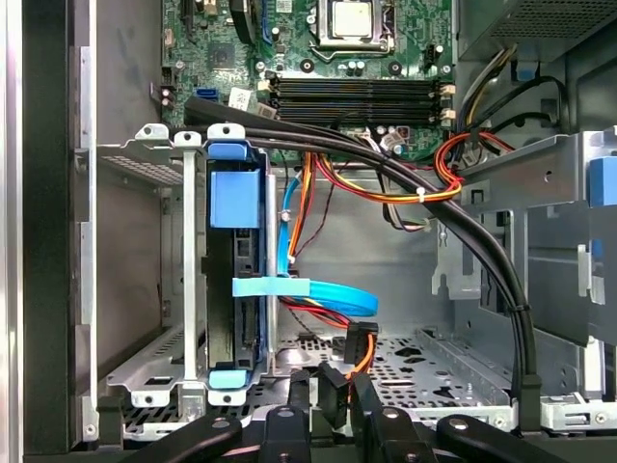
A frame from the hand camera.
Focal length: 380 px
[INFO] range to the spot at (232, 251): 18.1 centimetres
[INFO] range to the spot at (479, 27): 29.7 centimetres
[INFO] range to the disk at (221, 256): 18.0 centimetres
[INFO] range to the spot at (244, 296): 18.2 centimetres
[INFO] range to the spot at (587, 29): 28.6 centimetres
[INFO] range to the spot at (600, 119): 29.9 centimetres
